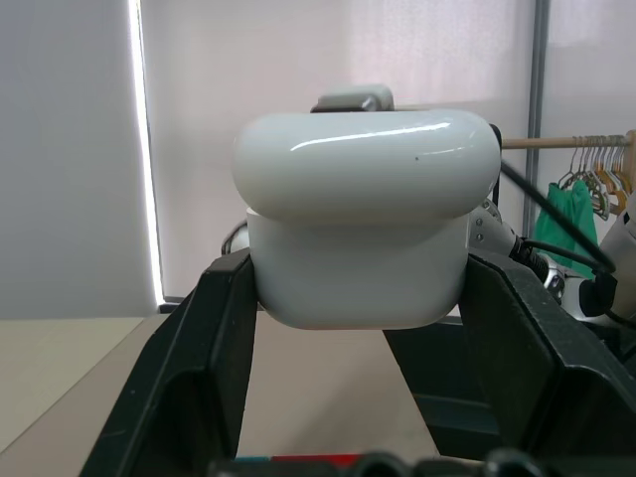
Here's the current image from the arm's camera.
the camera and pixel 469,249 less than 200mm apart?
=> Yep.
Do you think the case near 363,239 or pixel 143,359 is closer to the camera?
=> Pixel 143,359.
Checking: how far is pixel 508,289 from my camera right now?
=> Around 75mm.
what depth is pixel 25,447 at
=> Around 360mm.
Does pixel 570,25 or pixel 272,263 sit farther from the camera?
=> Pixel 570,25.
